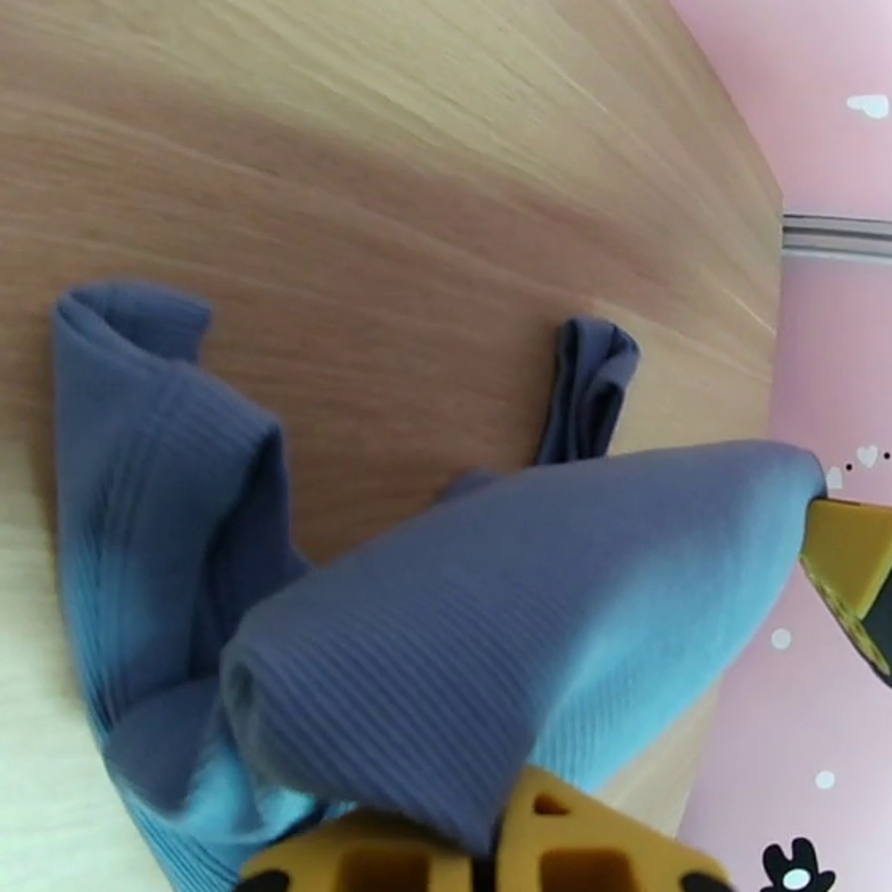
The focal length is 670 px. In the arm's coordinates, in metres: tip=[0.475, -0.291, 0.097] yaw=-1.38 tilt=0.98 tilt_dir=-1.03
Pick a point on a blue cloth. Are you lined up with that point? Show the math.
Blue cloth: at (543, 618)
Spot straight below the gripper: (187, 639)
Error right in the picture ≈ 0.007 m
Error up in the picture ≈ 0.028 m
Picture right, in the arm's axes = (cos(yaw), sin(yaw)) = (cos(-1.38), sin(-1.38)) = (0.190, -0.982)
Picture up, in the arm's axes = (-sin(yaw), cos(yaw)) = (0.982, 0.190)
Move = error right × picture right + error up × picture up = 0.007 × (0.190, -0.982) + 0.028 × (0.982, 0.190) = (0.029, -0.002) m
Goal = tip + move = (0.475, -0.291) + (0.029, -0.002) = (0.504, -0.293) m
Length of the move = √(0.029² + (-0.002)²) = 0.029 m
Lined up (within 0.02 m)? 0.029 ≥ 0.02, so no
